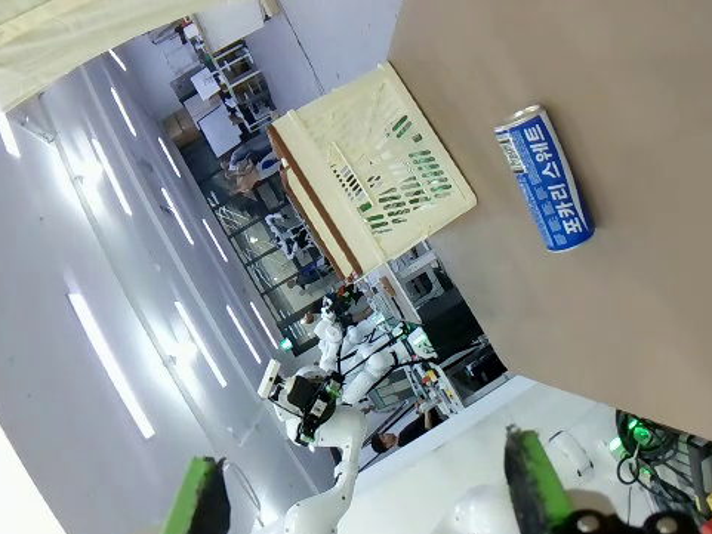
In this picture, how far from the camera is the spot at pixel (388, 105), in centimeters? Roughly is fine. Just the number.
75
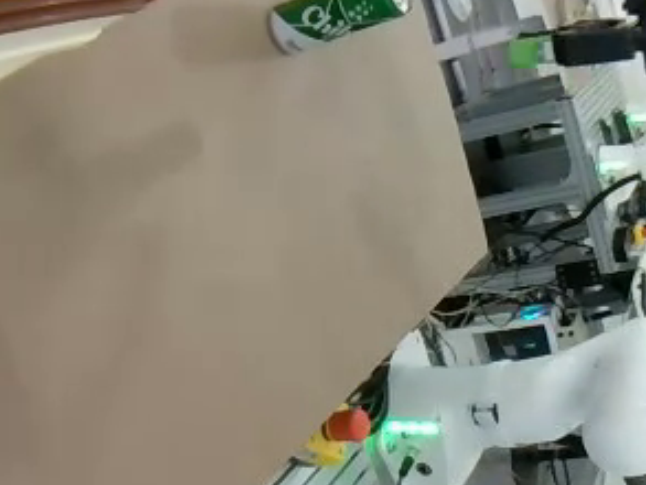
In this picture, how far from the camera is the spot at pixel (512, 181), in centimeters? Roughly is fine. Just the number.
286
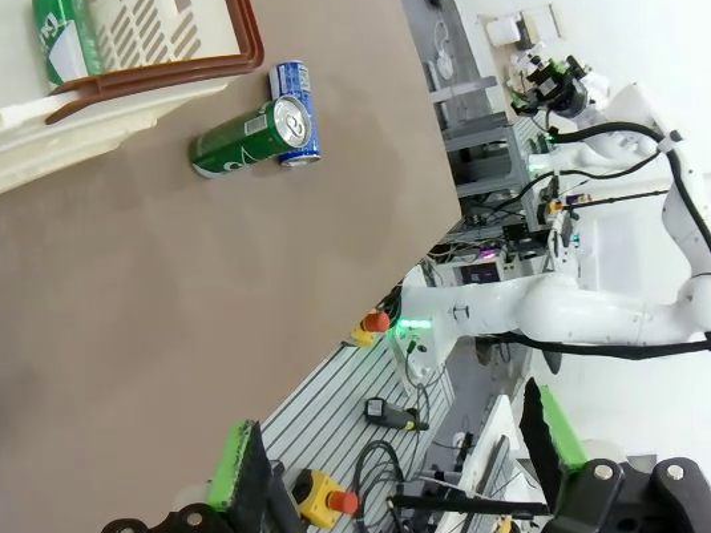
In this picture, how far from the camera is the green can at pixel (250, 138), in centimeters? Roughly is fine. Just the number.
44
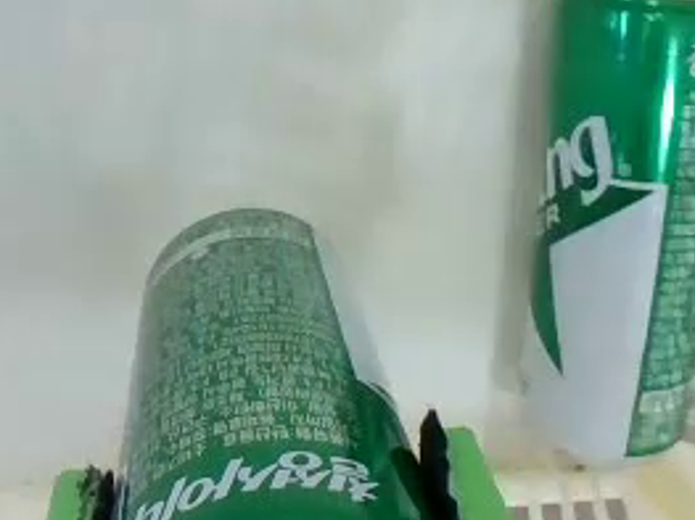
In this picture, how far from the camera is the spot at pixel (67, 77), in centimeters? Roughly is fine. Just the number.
25
